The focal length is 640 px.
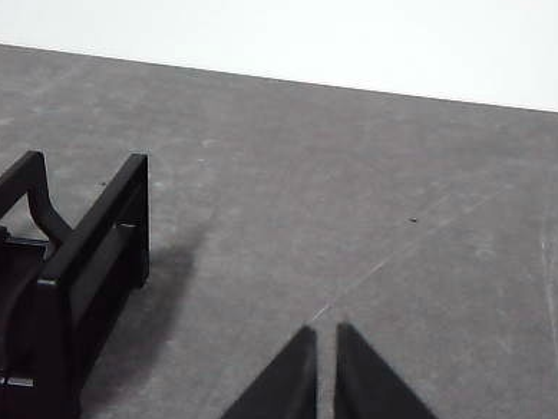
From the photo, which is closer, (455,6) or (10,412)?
(10,412)

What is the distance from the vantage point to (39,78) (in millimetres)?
656

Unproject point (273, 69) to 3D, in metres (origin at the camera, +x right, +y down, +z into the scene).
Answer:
(-0.006, -0.157, 0.721)

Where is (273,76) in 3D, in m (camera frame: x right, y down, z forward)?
(-0.006, -0.150, 0.725)

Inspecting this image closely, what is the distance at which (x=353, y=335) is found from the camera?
11.3 centimetres

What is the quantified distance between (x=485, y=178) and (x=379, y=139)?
0.108m

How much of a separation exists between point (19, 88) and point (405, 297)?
0.435 metres

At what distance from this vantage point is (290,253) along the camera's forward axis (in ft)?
1.367

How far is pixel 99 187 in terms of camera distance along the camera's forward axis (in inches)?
18.58

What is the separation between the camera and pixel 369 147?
1.900 feet

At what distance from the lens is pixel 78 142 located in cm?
53.5

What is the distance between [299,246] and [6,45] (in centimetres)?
49.3

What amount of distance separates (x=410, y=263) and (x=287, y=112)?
0.269 meters

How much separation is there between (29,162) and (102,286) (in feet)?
0.248

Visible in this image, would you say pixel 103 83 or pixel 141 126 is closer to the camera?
pixel 141 126

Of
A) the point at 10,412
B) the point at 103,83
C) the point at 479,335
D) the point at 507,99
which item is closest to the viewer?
the point at 10,412

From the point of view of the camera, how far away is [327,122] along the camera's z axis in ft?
2.050

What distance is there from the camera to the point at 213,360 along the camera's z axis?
1.068ft

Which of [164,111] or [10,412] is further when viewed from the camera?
[164,111]

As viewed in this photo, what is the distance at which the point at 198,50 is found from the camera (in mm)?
720

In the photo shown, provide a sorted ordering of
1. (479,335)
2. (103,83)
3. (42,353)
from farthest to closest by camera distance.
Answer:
(103,83)
(479,335)
(42,353)

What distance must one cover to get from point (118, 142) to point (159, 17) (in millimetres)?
227

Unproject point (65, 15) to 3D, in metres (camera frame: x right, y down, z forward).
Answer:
(-0.232, -0.212, 0.719)
